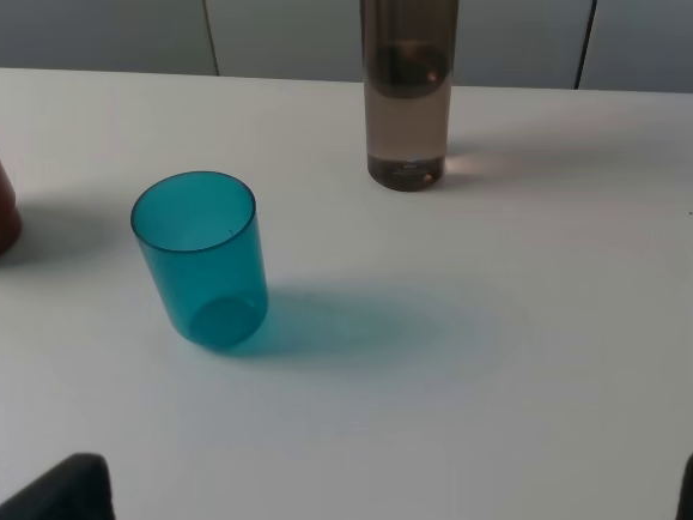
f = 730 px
The true length of the teal cup, not its pixel size, is 4 inches.
A string stretched from the bottle at x=407, y=97 to the teal cup at x=202, y=259 would measure 8 inches.
Out of the teal cup and the bottle, closest to the camera is the teal cup.
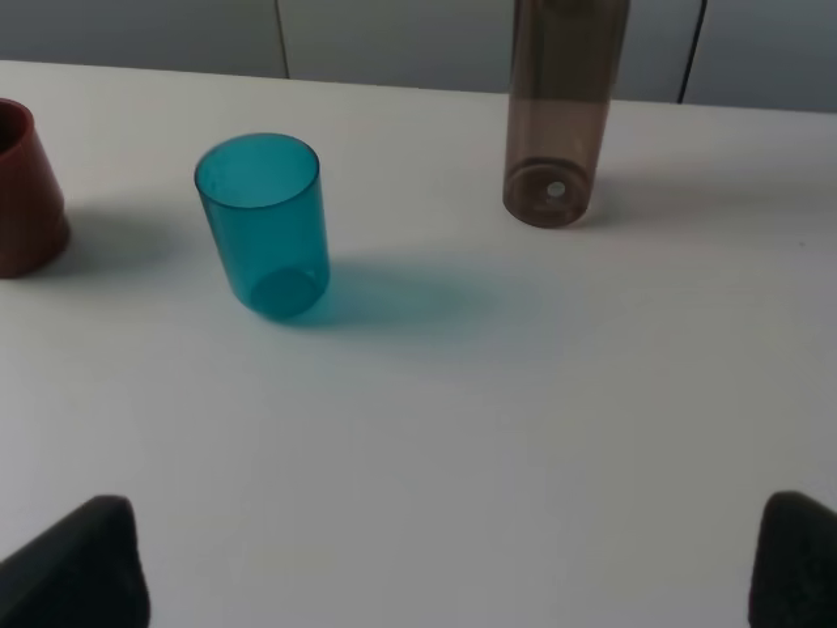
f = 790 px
A string stretched from the teal cup at x=264, y=223 to the red cup at x=26, y=190 would measure 7 inches.
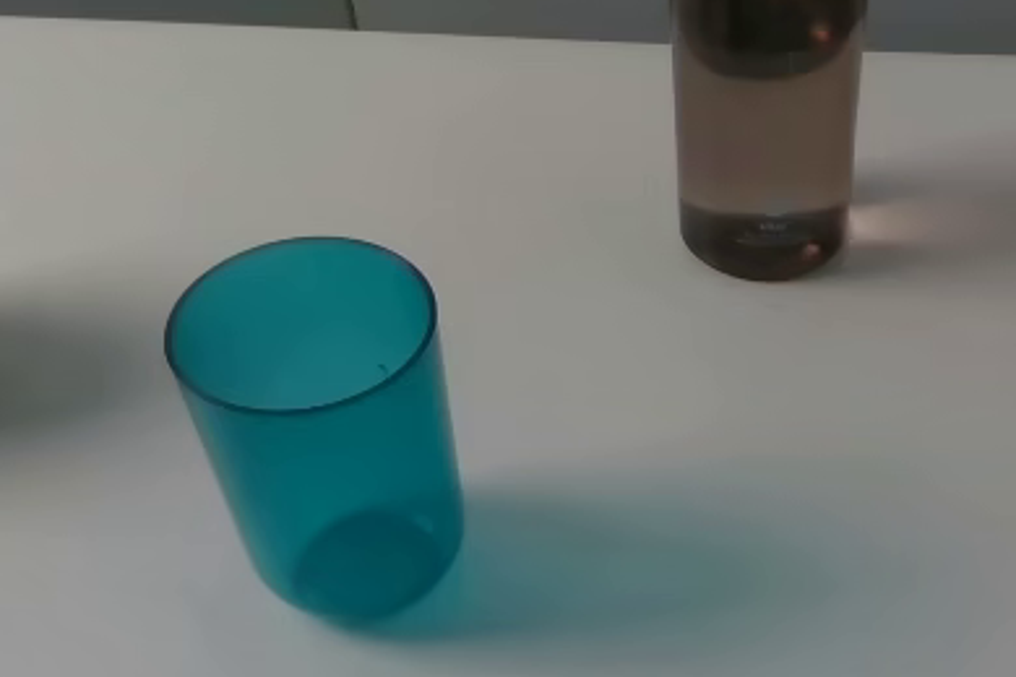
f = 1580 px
A string stretched from the bottle at x=767, y=61 to the teal cup at x=324, y=425 would measure 8 inches.
